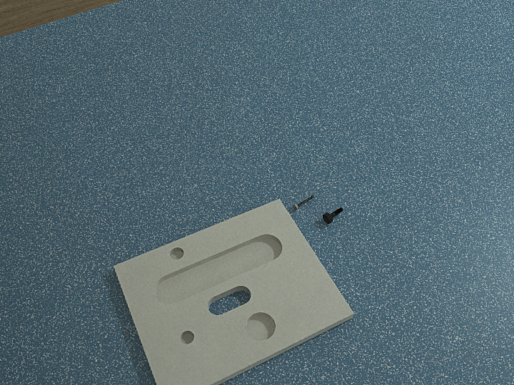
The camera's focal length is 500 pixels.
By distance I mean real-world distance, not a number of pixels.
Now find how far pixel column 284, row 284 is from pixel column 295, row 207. approx. 9.8 cm
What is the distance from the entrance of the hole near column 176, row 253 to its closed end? approx. 0.7 cm
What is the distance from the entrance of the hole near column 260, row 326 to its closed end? approx. 0.7 cm
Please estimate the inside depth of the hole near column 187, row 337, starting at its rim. approx. 0.7 cm
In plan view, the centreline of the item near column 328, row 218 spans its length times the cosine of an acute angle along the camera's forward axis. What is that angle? approx. 54°
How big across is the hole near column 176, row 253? approx. 1.4 cm
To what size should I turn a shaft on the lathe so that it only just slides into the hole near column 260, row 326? approx. 2.8 cm
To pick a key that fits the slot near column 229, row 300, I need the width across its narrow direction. approx. 2.0 cm
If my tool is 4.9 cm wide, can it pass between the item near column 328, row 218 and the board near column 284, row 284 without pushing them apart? nope
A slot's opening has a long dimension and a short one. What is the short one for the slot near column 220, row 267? approx. 3.2 cm
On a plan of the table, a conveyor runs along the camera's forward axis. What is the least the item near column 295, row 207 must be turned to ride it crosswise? approx. 36°
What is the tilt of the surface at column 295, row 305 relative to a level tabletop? approx. 0°
